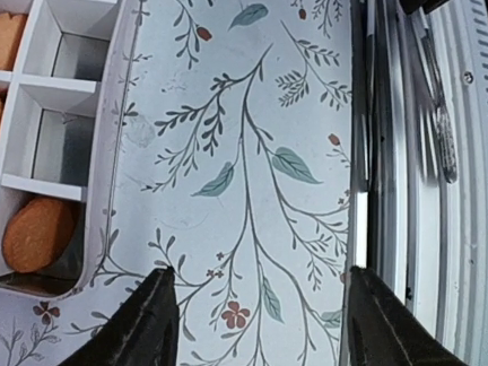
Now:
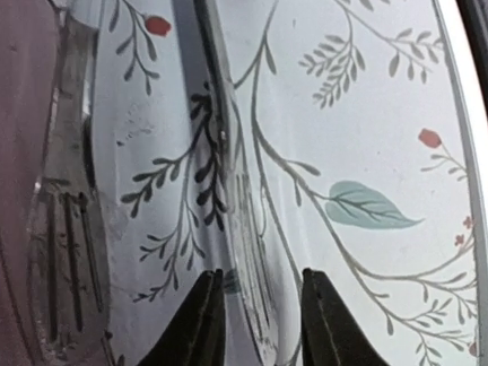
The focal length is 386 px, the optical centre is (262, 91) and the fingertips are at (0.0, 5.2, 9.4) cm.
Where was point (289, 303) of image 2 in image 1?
[240, 210]
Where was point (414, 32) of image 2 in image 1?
[338, 83]
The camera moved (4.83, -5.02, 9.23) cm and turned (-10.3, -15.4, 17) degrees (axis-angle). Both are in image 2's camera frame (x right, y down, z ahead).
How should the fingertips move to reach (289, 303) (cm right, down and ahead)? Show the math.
Match in image 1: (240, 210)
Lens distortion: too large to triangulate
Depth: about 11.7 cm
Right of the camera: about 0.9 cm
Down from the camera: about 7.2 cm
From the fingertips = (right, down, depth) - fingertips = (0.9, 7.2, 11.7) - (0.0, 5.2, 9.4) = (0.9, 2.0, 2.3) cm
Would the fingertips close on that exact spot? no
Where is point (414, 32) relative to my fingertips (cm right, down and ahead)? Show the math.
Match in image 1: (338, 83)
Lens distortion: large, but it has little effect on this depth
Without the rotation = (338, 83) rotated by (10.3, 15.4, -17) degrees = (439, -33)
Disparity in y = -33 - 32 = -65 px
Pixels from centre = -33 - 91 = -124 px
Depth = (focal length * move down - pixels from centre * move ahead) / disparity = (386 * (-5.02) - (-124) * 9.23) / (-65) = (-1937.72 - (-1144.52)) / (-65) = -793.2 / (-65) = 12.2 cm
Right of the camera: about 5.2 cm
Down from the camera: about -2.0 cm
From the fingertips = (right, down, depth) - fingertips = (5.2, -2.0, 12.2) - (0.0, 5.2, 9.4) = (5.2, -7.2, 2.8) cm
Would the fingertips close on that exact spot? no
